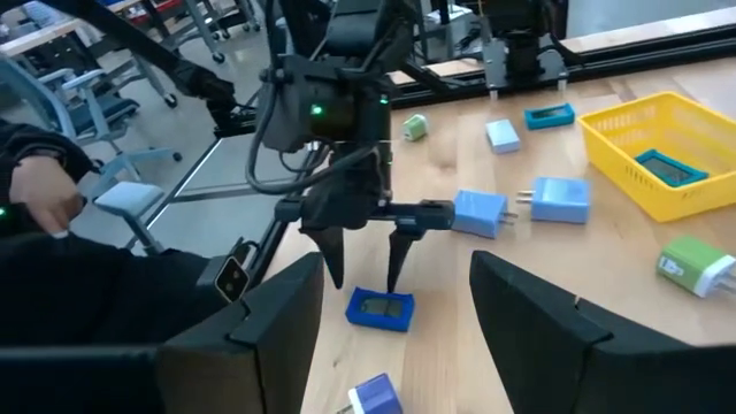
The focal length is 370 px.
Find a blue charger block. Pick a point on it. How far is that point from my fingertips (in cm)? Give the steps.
Where the fingertips would meet: at (403, 269), depth ≈ 10.9 cm
Blue charger block: at (478, 206), depth ≈ 41.7 cm
Ahead = object depth − fingertip depth = 41.7 − 10.9 = 30.8 cm
Right of the fingertips ≈ 11.5 cm
Down from the fingertips ≈ -1.8 cm
Total distance = √(ahead² + right² + down²) = √(30.8² + 11.5² + (-1.8)²) = 32.9 cm
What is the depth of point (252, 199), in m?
2.18
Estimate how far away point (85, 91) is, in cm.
235.3
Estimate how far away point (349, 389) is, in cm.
32.5
